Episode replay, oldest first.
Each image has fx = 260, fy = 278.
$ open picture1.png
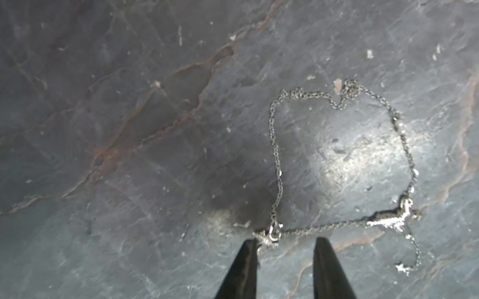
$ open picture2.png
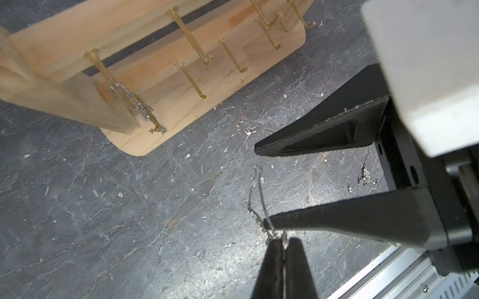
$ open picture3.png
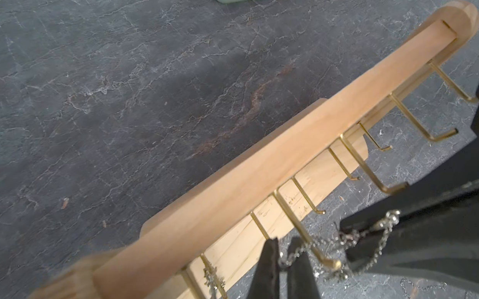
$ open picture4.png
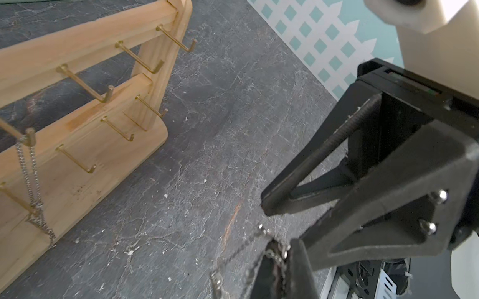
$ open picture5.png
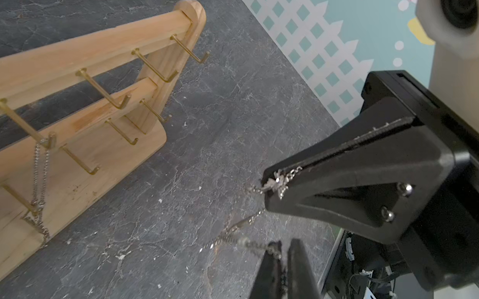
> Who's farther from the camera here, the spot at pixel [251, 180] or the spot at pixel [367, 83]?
the spot at pixel [251, 180]
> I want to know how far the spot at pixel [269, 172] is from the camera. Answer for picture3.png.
99 millimetres
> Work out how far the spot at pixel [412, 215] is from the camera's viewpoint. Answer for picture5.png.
120 millimetres
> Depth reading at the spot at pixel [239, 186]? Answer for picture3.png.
97 millimetres
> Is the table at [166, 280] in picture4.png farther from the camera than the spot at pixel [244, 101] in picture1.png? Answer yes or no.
yes
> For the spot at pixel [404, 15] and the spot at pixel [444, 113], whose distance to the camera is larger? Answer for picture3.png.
the spot at pixel [404, 15]
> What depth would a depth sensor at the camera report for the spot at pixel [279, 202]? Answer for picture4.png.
127 millimetres
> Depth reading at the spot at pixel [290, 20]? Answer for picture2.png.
285 millimetres
